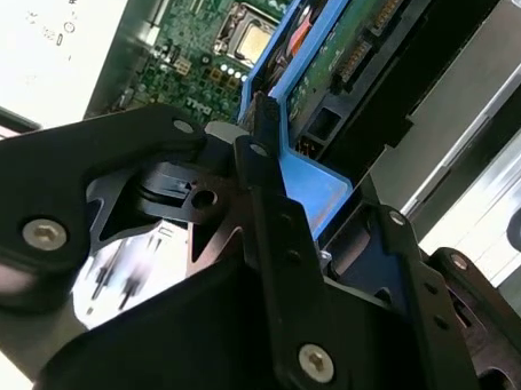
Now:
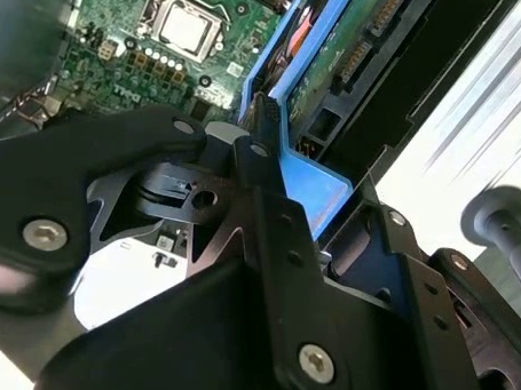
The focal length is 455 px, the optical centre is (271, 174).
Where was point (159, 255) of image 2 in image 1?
hidden
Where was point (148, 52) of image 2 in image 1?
[223, 67]
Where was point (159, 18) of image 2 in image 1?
[236, 36]
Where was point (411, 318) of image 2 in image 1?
on the gripper
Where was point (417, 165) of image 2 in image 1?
hidden
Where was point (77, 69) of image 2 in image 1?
[153, 83]
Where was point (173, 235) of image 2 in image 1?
hidden
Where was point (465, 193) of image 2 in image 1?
[513, 202]
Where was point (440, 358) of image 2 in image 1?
on the gripper
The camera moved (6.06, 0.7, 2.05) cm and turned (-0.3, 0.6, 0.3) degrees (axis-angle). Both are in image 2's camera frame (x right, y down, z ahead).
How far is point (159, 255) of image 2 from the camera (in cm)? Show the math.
Match in image 1: hidden, so can't triangulate
Estimated depth ≈ 33.2 cm
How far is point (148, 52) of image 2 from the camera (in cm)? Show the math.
Match in image 1: (223, 67)
Lens distortion: small
With the camera's turn undone = (223, 67) rotated by (0.3, -0.6, -0.3) degrees = (218, 65)
Disparity in x = 218 − 148 = 70 px
Pixels from centre = 218 − 271 = -53 px
Depth = (focal length × move right − pixels from centre × move ahead) / disparity = (455 × 6.06 − (-53) × 2.05) / 70 = (2757.3 − (-108.65)) / 70 = 2865.95 / 70 = 40.9 cm
